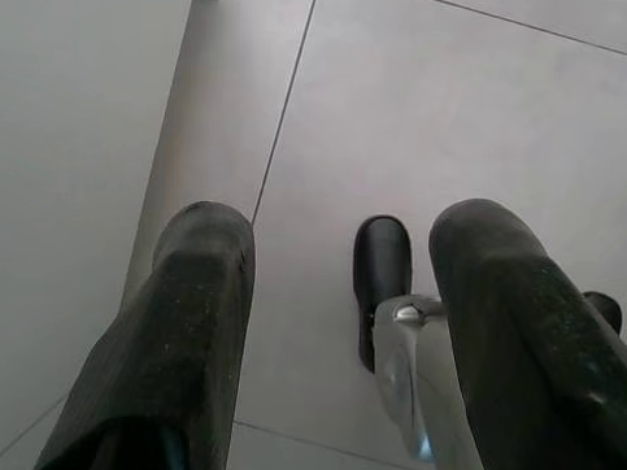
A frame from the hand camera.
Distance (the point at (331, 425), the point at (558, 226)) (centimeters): 39
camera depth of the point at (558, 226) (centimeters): 67
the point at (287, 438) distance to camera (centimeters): 71
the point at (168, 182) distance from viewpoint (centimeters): 66
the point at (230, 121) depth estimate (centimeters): 65
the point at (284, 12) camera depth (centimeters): 63
